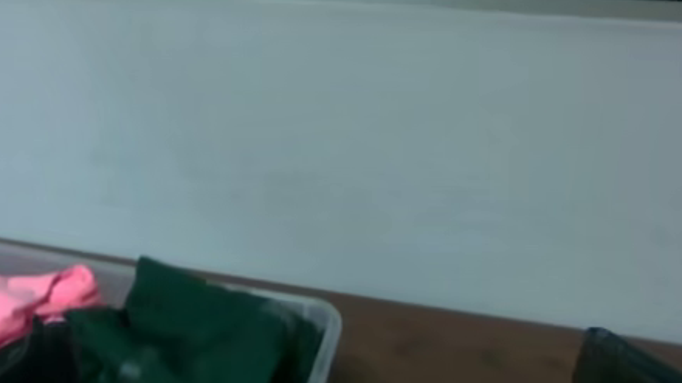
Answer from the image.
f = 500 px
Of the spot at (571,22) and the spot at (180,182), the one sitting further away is the spot at (180,182).
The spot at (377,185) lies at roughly twenty-four inches from the camera.
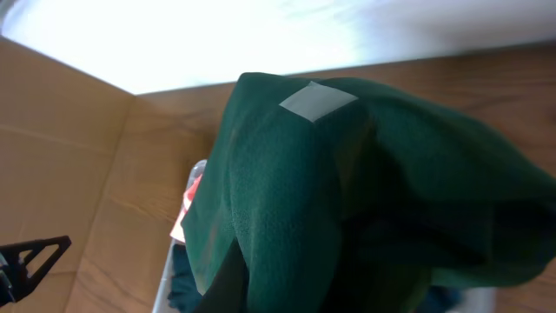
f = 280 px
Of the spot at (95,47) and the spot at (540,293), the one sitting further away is the spot at (95,47).
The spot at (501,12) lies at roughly twelve inches from the camera.
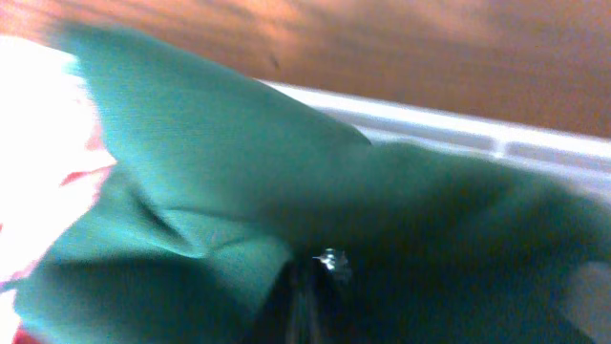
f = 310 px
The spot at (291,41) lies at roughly nine inches from the camera.
